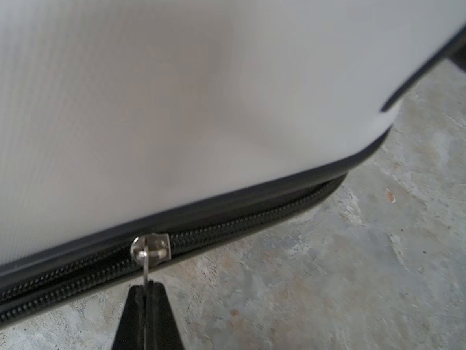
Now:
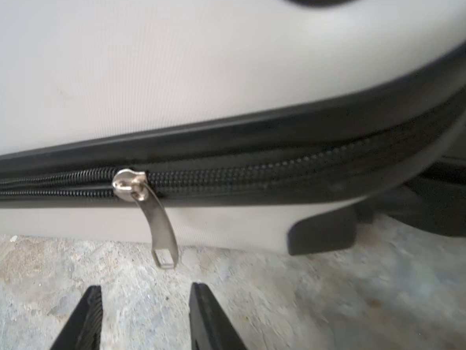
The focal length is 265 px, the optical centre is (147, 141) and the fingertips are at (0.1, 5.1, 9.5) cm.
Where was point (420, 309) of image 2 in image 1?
[258, 309]
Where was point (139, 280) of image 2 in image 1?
out of view
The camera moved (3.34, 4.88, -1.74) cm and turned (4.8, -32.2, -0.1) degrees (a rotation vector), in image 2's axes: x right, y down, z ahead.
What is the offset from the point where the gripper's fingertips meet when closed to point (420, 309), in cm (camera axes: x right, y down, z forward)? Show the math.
Same point in image 1: (258, 309)
Lens distortion: small
With the camera's turn undone = (258, 309) rotated by (-4.8, 32.2, 0.1) degrees = (552, 468)
Disparity in y = 468 - 309 = 159 px
Pixels from centre = 468 - 141 = 327 px
Depth = (focal length × move down - pixels from centre × move ahead) / disparity = (265 × 4.88 - 327 × (-1.74)) / 159 = (1293.2 - (-568.98)) / 159 = 1862.18 / 159 = 11.7 cm
Right of the camera ≈ 12.1 cm
Down from the camera ≈ 6.9 cm
Offset = (right, down, depth) - fingertips = (12.1, 6.9, 11.7) - (0.1, 5.1, 9.5) = (12.0, 1.8, 2.2) cm
Between the fingers? no
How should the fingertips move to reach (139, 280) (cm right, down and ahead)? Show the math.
Same point in image 1: out of view, so can't triangulate
Estimated depth ≈ 19.1 cm
Right of the camera ≈ -0.6 cm
Down from the camera ≈ 9.3 cm
Offset = (right, down, depth) - fingertips = (-0.6, 9.3, 19.1) - (0.1, 5.1, 9.5) = (-0.7, 4.2, 9.6) cm
Between the fingers? no
